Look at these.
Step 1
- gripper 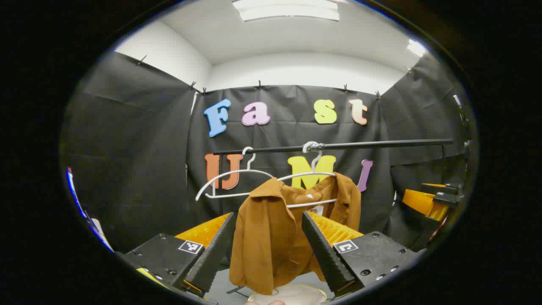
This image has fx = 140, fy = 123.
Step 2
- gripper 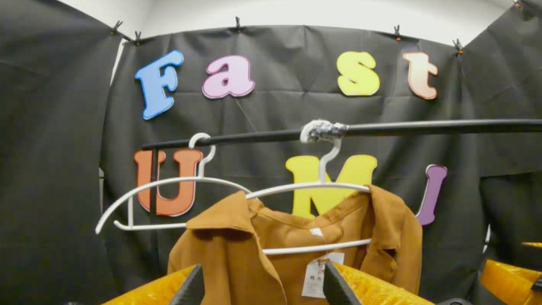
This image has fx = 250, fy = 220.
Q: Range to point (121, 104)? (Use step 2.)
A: Relative to the camera, point (121, 104) sits at a depth of 85.4 centimetres.
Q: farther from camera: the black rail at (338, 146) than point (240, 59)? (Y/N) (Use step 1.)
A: N
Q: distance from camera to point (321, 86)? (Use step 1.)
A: The depth at point (321, 86) is 82.6 centimetres.
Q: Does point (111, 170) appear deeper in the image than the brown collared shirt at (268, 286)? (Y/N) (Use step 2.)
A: Y
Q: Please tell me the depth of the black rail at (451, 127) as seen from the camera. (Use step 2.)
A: The picture puts the black rail at (451, 127) at a depth of 18.3 centimetres.
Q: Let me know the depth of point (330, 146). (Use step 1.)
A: The camera's distance to point (330, 146) comes out to 26.2 centimetres.
